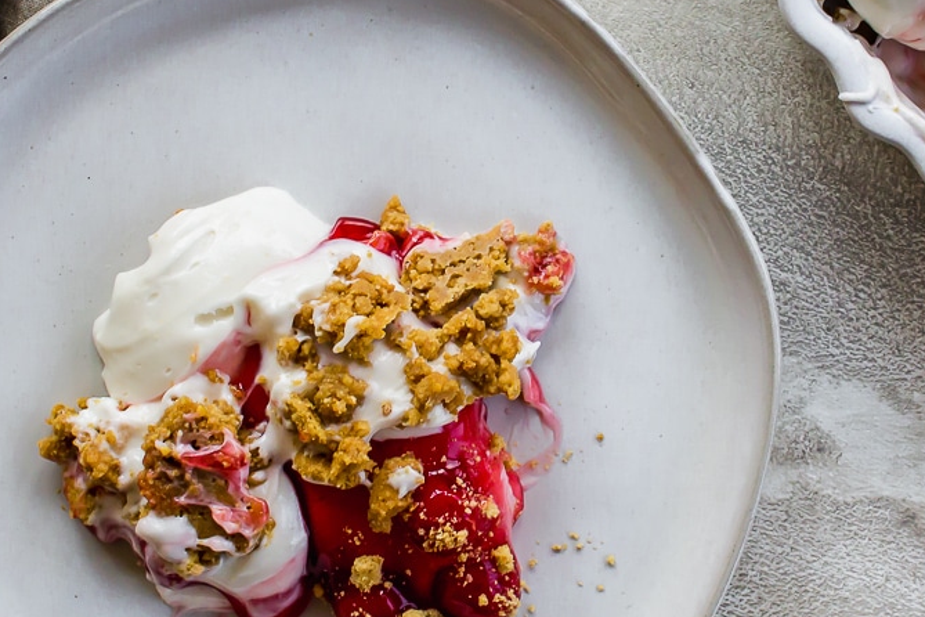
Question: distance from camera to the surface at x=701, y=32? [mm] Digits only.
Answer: 431

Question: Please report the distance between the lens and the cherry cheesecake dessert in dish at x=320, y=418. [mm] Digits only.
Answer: 374

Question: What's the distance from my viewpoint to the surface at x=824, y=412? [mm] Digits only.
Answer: 433

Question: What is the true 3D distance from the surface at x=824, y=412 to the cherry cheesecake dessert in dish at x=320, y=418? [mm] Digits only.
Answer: 142

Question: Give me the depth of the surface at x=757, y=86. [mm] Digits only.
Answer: 431

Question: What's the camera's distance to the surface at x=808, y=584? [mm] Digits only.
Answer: 433

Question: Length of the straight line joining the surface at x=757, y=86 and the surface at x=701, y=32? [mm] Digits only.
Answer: 21

